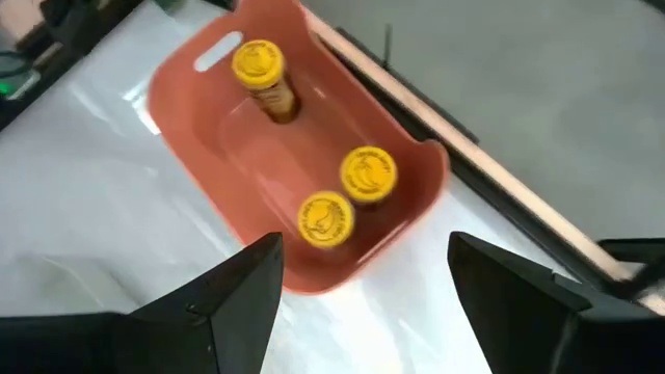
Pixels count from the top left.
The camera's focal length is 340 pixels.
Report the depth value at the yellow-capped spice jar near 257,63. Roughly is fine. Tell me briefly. The range from the camera to the yellow-capped spice jar near 257,63 is 13 in.
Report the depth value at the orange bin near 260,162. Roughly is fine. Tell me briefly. The range from the camera to the orange bin near 260,162 is 17 in.
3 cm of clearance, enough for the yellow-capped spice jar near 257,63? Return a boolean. false
